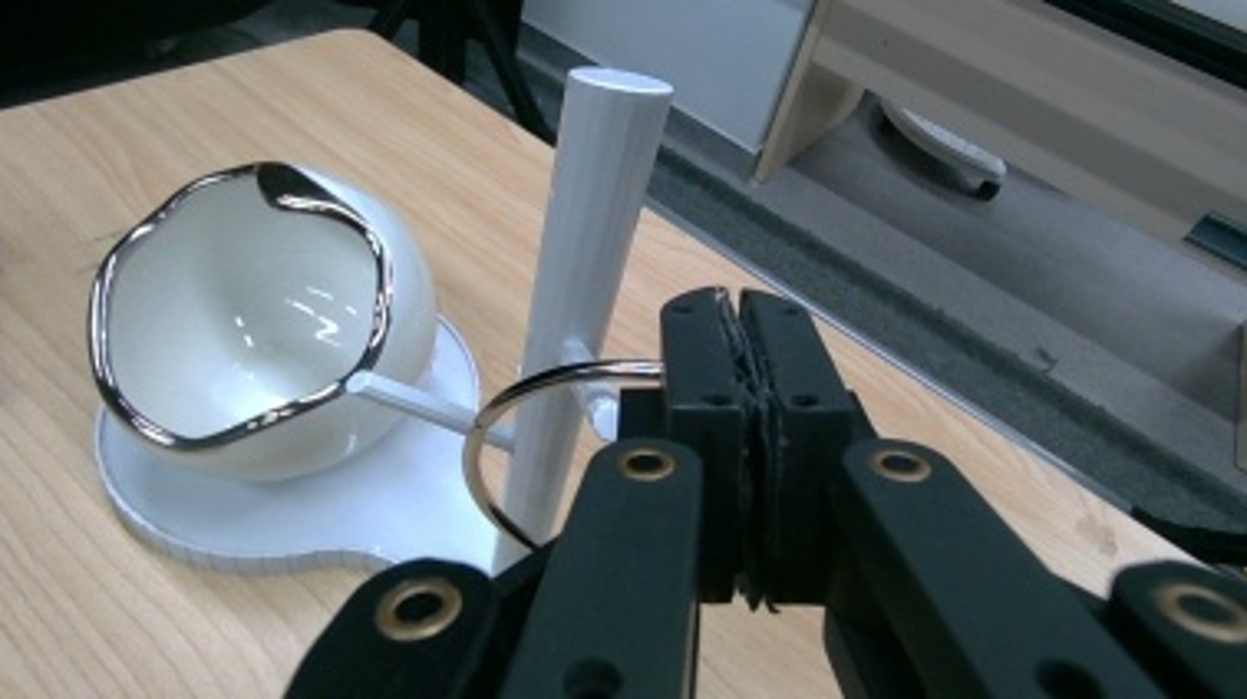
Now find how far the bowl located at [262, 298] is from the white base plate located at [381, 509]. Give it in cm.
11.7 centimetres
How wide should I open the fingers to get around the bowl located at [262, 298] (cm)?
13.2 centimetres
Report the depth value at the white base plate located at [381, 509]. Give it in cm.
31.8 centimetres
